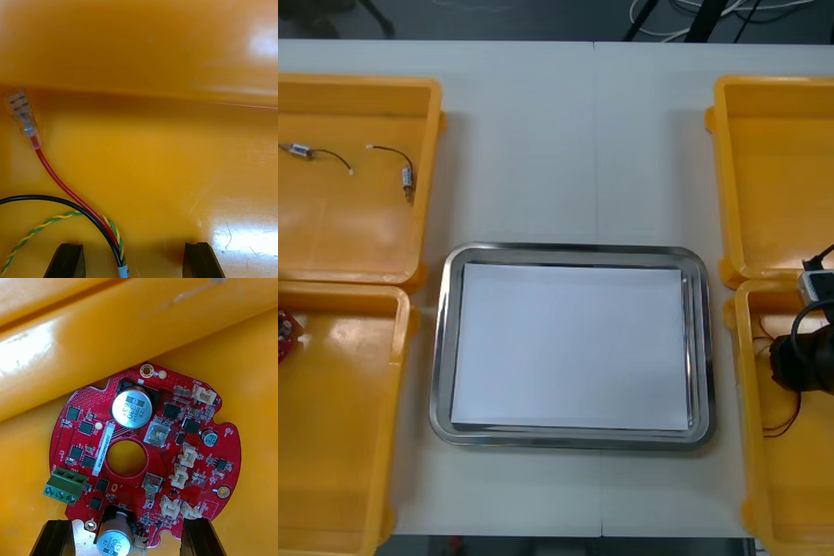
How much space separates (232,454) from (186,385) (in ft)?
0.131

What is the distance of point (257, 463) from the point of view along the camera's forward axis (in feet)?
0.453

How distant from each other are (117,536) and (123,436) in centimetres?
4.4

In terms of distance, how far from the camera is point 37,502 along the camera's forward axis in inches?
5.04

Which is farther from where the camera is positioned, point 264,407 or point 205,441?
point 264,407

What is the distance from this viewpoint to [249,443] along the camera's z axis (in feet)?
0.438

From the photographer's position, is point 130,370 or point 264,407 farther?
point 264,407

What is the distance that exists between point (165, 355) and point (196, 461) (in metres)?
0.051

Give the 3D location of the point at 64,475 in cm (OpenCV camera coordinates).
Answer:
(-3.4, 2.7, 11.2)

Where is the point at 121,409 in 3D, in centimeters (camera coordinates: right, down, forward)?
(-0.7, -0.3, 9.2)

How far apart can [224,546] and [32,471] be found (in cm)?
12.4

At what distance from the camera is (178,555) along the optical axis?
0.151 m

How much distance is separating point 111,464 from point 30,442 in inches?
1.63

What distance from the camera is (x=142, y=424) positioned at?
0.310 ft

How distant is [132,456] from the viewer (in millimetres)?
119

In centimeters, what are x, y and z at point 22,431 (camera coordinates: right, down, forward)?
(-5.6, 0.7, 11.6)

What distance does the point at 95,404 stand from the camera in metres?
0.108

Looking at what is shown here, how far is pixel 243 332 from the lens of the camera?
0.115 m

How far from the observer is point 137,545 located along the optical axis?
12.2 centimetres
